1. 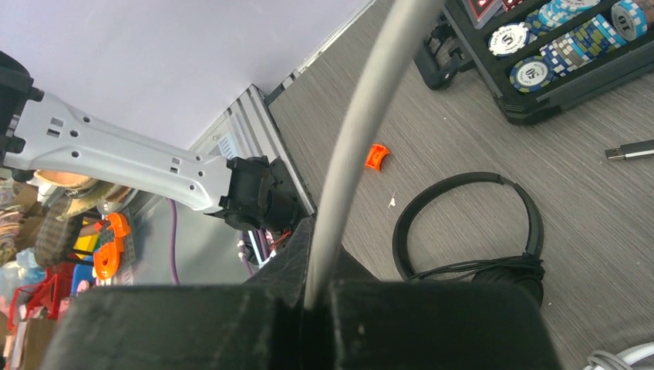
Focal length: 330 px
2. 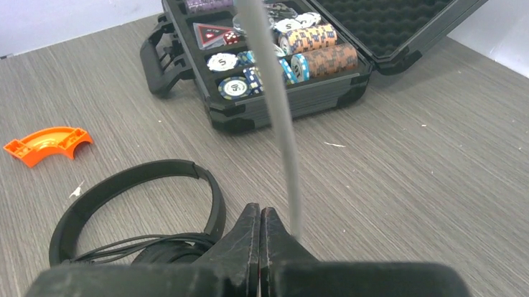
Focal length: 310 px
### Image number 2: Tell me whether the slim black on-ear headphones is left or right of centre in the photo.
left

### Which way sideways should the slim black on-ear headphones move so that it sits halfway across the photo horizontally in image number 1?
left

